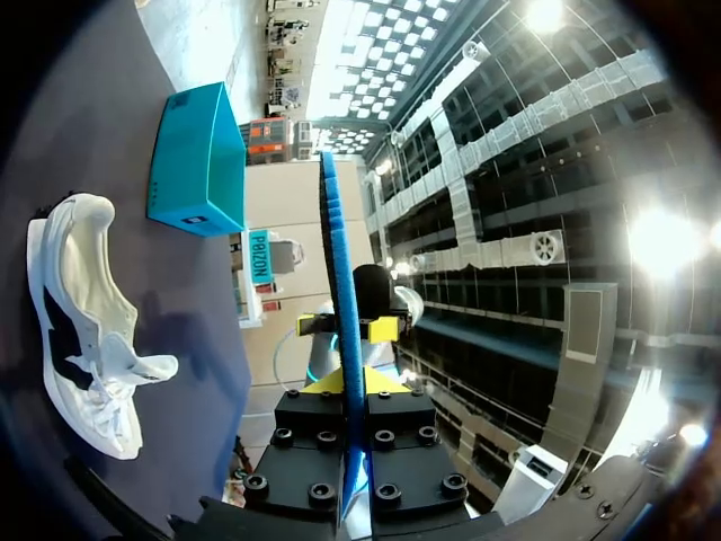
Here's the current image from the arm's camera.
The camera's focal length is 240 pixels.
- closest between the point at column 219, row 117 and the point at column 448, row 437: the point at column 219, row 117
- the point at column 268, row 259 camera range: 1.72 m
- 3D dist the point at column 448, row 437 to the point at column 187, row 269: 7.52 m
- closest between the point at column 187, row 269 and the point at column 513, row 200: the point at column 187, row 269
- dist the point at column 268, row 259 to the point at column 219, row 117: 1.34 m
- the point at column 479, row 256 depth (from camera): 4.56 m
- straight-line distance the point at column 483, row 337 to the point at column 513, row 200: 2.95 m
